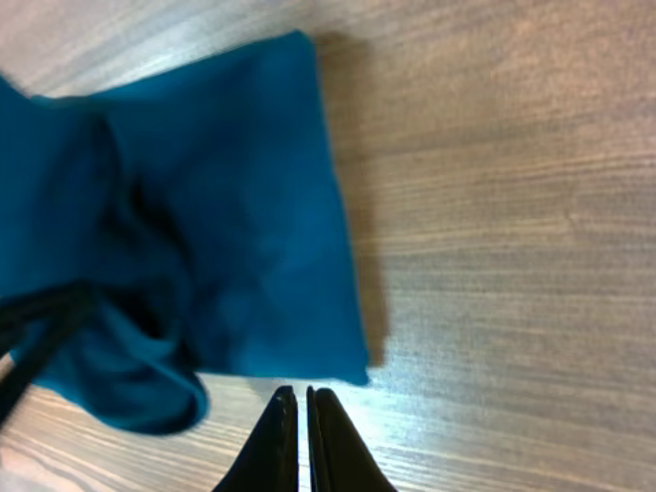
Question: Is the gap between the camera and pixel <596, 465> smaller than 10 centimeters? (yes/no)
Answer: no

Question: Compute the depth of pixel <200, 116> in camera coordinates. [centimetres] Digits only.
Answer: 23.7

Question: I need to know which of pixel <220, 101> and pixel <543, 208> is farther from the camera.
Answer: pixel <220, 101>

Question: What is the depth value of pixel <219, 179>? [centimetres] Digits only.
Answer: 24.5

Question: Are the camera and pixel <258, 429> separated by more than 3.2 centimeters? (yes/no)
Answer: yes

